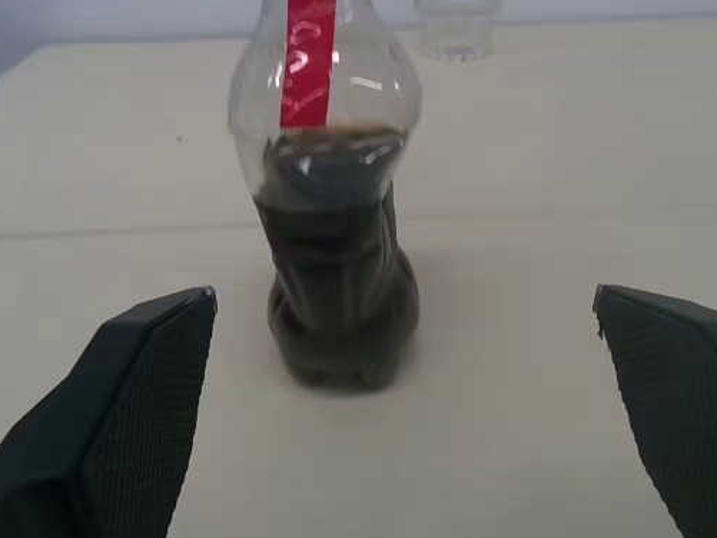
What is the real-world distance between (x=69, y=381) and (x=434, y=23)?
0.496 metres

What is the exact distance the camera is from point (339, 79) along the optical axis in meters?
0.150

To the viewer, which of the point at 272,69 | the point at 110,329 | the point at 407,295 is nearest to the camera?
the point at 110,329

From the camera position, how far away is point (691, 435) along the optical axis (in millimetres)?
75

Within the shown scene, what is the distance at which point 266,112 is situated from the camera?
0.502ft

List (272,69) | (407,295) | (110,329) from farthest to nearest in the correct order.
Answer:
1. (407,295)
2. (272,69)
3. (110,329)

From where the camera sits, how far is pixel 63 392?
0.066 meters

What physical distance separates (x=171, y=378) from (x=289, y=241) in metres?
0.093

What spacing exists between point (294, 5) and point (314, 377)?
0.128 metres

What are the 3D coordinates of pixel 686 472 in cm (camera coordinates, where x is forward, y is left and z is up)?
(7.7, -4.5, -2.8)

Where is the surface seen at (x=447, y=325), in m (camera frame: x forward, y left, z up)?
(0.228, -0.036, -0.023)

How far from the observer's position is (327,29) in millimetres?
145

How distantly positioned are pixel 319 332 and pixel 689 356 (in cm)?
12.9

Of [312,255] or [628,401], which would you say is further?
[312,255]

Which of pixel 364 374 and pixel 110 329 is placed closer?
pixel 110 329

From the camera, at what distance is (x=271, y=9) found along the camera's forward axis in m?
0.145

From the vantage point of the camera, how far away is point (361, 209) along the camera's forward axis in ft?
0.543

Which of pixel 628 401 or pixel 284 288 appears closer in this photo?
pixel 628 401

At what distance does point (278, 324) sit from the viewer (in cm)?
20.0

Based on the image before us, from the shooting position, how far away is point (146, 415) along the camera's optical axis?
72 millimetres

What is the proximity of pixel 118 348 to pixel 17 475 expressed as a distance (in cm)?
1.9

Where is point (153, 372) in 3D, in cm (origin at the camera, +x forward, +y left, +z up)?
(7.5, 2.7, -1.4)
